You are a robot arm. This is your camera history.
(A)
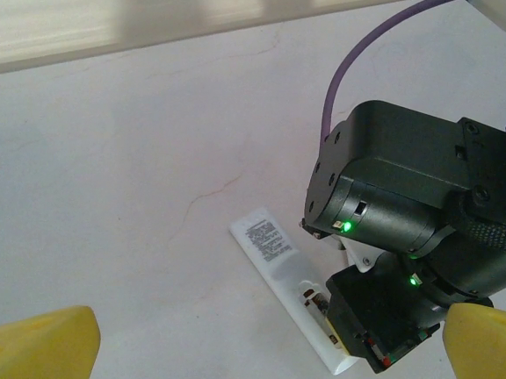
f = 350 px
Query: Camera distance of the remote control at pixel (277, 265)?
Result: Close to 36.0cm.
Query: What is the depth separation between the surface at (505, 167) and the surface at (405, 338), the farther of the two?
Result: It's 6.8cm deeper.
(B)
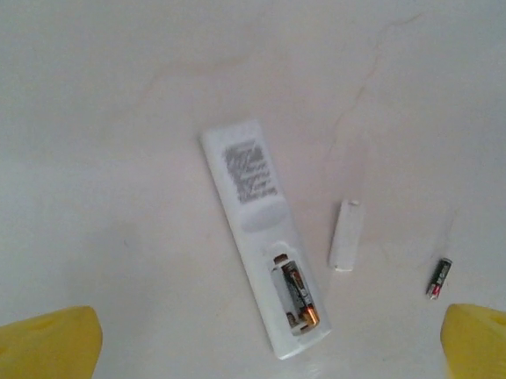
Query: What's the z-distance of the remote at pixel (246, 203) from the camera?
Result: About 26.2cm from the camera.
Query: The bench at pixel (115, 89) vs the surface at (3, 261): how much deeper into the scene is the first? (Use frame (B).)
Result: by 3.7cm
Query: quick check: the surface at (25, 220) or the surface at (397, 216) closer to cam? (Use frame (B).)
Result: It's the surface at (25, 220).
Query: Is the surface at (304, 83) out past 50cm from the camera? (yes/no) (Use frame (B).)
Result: No
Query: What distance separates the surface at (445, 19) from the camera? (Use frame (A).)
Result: I'd estimate 66.9cm.
